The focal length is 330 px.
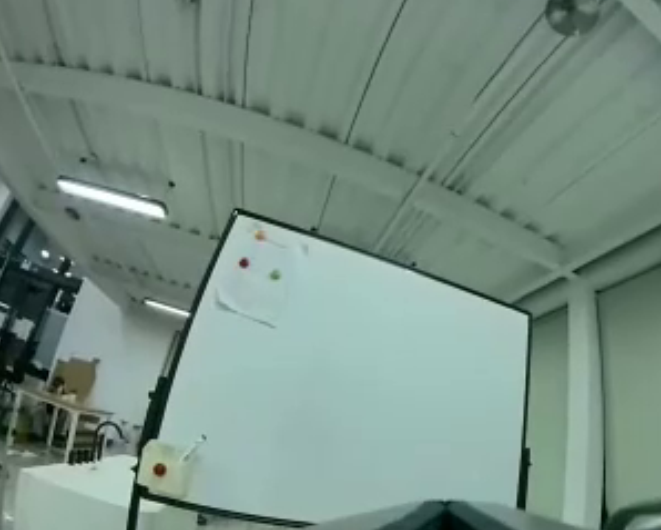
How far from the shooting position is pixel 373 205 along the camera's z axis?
104.08 inches

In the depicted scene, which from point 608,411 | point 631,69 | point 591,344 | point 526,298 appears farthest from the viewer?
point 526,298

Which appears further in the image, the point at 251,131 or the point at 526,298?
the point at 526,298

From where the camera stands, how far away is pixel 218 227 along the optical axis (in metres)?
3.593

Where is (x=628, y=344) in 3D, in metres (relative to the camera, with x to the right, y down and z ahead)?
(2.028, 0.471, 1.653)

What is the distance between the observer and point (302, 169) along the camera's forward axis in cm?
256.8

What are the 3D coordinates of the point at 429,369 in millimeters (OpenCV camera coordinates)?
(302, 327, 992)

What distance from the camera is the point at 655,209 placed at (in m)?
1.535

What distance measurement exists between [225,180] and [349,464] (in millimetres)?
2590

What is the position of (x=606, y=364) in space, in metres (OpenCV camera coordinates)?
(1.959, 0.656, 1.779)

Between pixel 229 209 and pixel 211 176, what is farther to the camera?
pixel 229 209

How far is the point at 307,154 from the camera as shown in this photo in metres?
2.174

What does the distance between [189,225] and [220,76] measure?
1939 mm

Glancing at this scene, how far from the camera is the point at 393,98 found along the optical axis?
1849 millimetres

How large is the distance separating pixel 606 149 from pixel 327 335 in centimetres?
186.3

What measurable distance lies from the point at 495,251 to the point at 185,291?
15.063 feet

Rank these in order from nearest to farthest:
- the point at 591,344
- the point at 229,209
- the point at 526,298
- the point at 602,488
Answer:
the point at 602,488
the point at 591,344
the point at 526,298
the point at 229,209

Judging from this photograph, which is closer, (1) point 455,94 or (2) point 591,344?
(1) point 455,94

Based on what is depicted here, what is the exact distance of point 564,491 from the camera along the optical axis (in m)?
1.525

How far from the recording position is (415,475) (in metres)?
0.828

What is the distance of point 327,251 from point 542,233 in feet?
6.563

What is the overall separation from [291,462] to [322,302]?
0.466 meters

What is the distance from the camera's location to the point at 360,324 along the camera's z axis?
3.364 ft
